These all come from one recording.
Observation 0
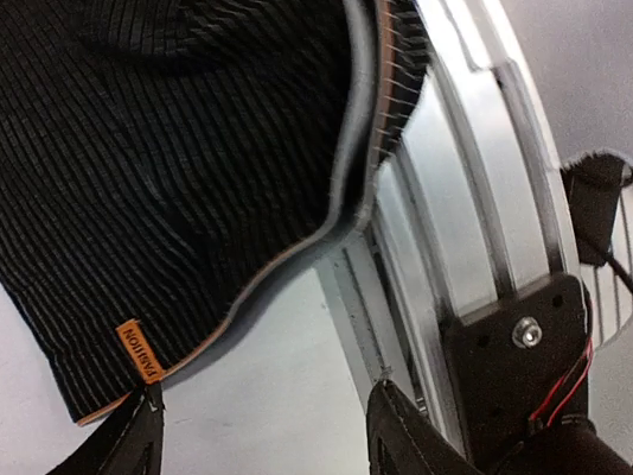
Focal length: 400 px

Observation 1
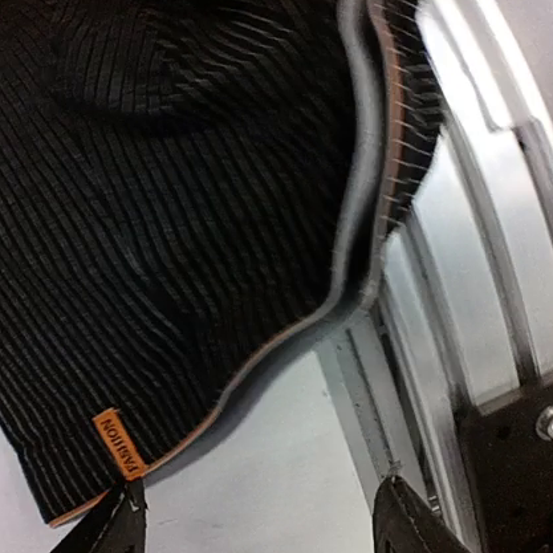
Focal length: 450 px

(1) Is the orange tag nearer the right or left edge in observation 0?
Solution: Left.
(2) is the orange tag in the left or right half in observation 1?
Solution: Left.
